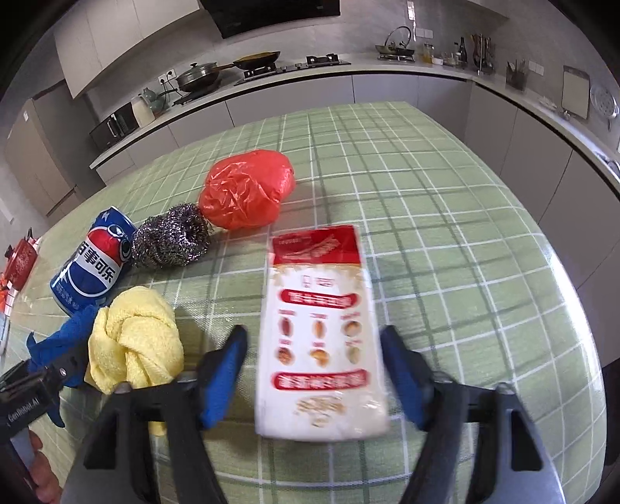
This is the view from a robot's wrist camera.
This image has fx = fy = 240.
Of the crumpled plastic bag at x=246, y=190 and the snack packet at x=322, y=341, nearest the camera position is the snack packet.
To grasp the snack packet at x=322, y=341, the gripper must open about 4.8 cm.
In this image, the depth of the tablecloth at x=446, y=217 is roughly 16.1 cm.
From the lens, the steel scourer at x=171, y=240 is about 14.4 cm away.
